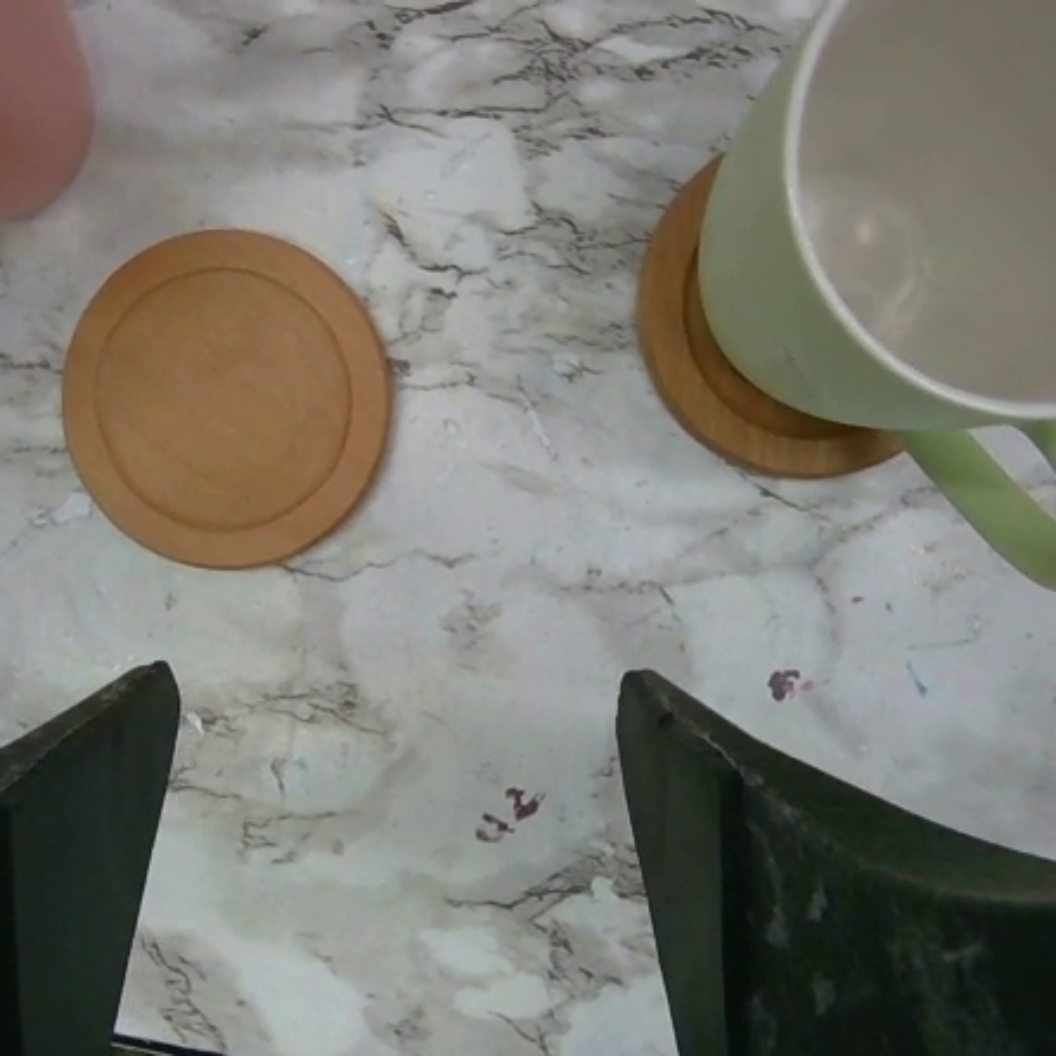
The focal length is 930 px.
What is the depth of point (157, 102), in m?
0.25
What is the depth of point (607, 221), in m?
0.24
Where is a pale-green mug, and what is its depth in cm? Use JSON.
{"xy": [938, 237], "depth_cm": 22.8}
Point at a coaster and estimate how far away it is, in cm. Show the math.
Pixel: (228, 396)
Opposite edges: (228, 230), (228, 567)
Size in the image = 567 - 230 = 337 px
Physical size ≈ 8.9 cm
Depth = focal length · physical size / size in the image = 930 · 8.9 / 337 = 24.6 cm
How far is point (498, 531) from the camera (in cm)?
25.4
